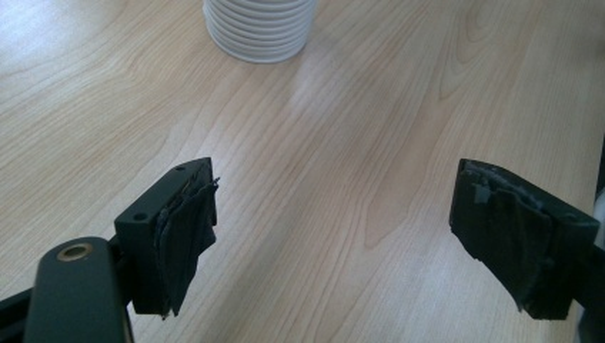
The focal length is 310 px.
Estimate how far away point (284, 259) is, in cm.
16.1
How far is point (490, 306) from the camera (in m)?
0.172
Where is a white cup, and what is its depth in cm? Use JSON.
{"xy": [258, 29], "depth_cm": 18.3}
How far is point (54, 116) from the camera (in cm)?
16.9
